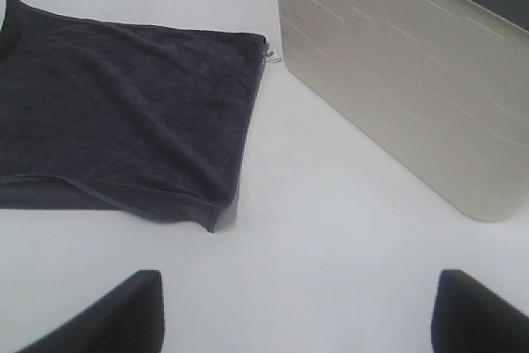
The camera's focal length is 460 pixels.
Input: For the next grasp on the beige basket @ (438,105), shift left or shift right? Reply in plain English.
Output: Right, judging by the image.
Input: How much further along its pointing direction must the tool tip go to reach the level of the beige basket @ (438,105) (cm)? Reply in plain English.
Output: I'd say 26.1 cm.
